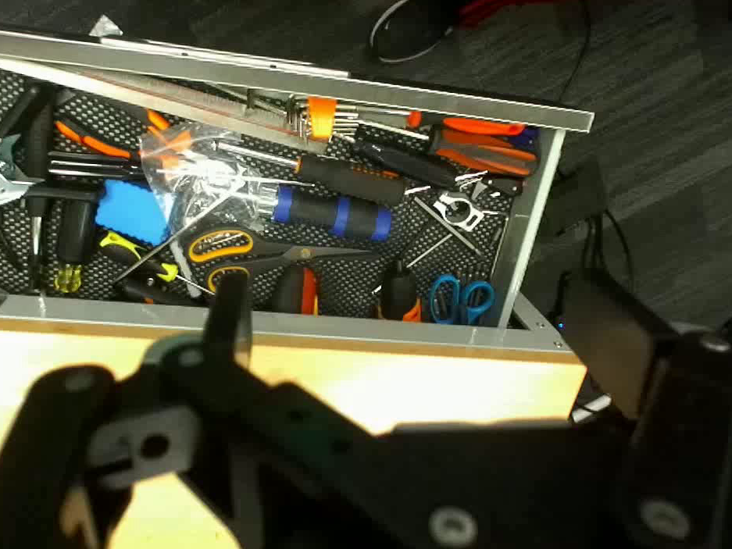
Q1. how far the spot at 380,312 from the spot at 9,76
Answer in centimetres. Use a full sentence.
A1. A string stretched from the spot at 380,312 to the spot at 9,76 would measure 44 cm.

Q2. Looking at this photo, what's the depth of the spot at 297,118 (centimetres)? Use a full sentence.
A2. The z-distance from the camera to the spot at 297,118 is 55 cm.

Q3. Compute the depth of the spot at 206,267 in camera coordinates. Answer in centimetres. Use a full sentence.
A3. The distance from the camera to the spot at 206,267 is 60 cm.

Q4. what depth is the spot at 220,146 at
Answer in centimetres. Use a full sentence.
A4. The spot at 220,146 lies at roughly 55 cm from the camera.

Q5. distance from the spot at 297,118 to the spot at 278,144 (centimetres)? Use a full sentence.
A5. The distance separating the spot at 297,118 and the spot at 278,144 is roughly 4 cm.

